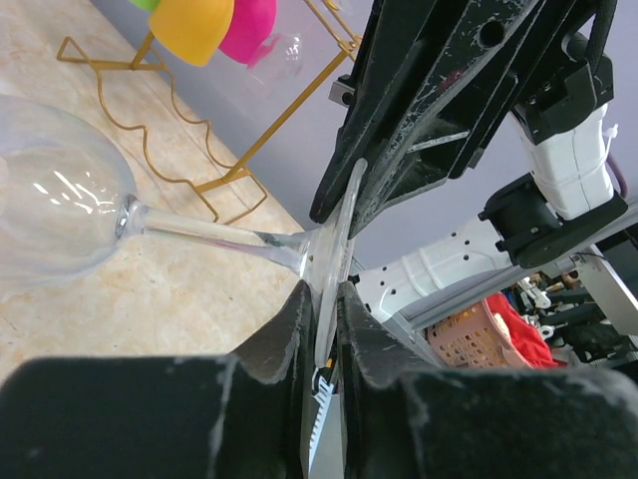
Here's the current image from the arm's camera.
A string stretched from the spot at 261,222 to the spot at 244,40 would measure 302 mm.
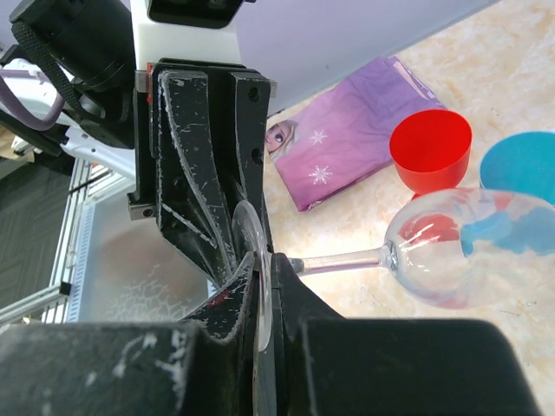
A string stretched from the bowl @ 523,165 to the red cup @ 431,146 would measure 97 mm.
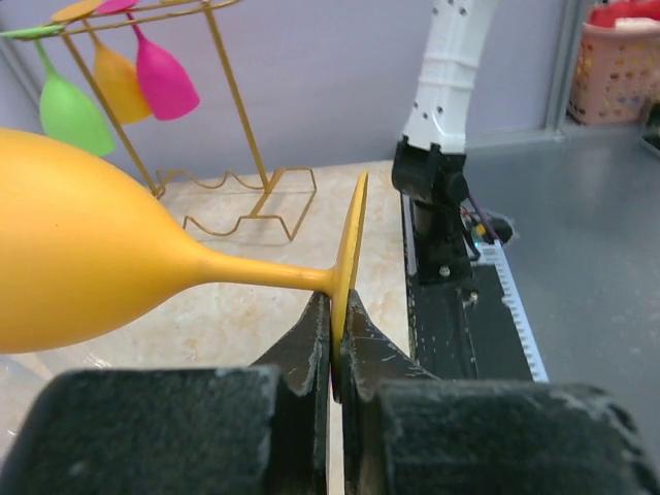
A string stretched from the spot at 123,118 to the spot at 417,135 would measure 493 mm.
